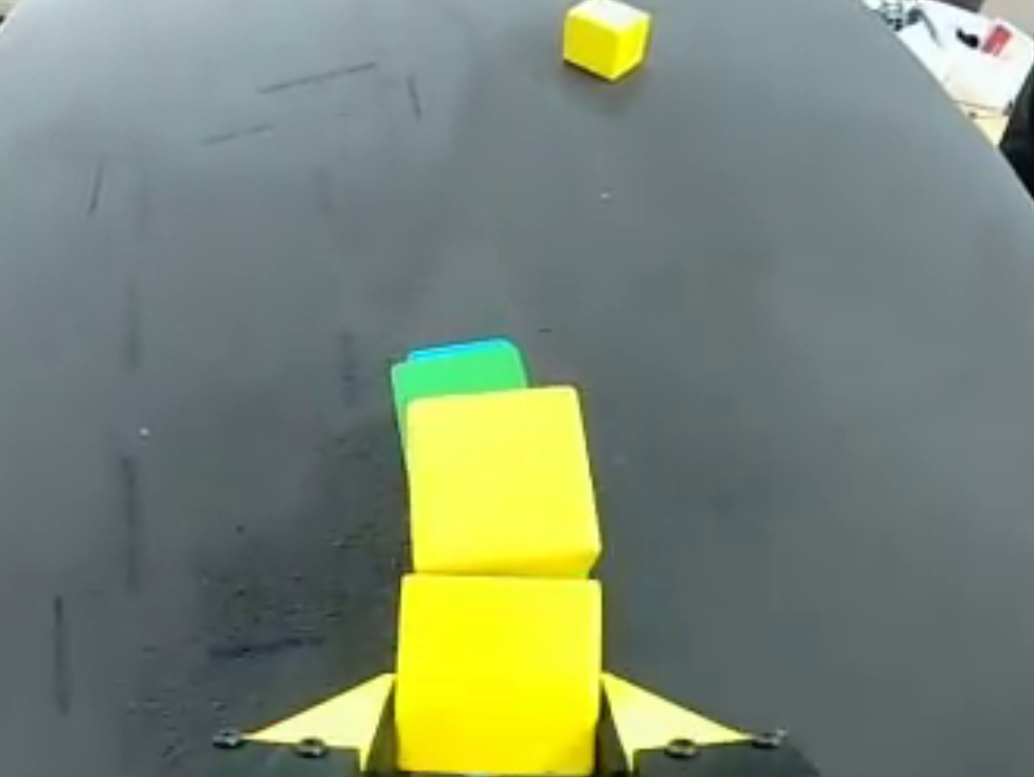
(1) For a 0.02 m opening, is the yellow cube narrow enough?
Solution: No
